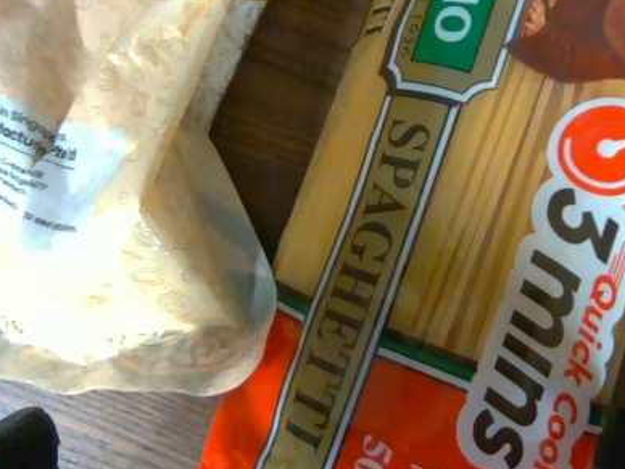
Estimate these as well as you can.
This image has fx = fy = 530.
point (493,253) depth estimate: 0.098 m
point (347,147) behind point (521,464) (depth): 0.026 m
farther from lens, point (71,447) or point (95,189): Point (71,447)
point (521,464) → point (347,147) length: 0.074 m
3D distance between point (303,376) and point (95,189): 0.059 m
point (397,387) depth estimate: 0.100 m
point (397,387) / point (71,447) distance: 0.097 m
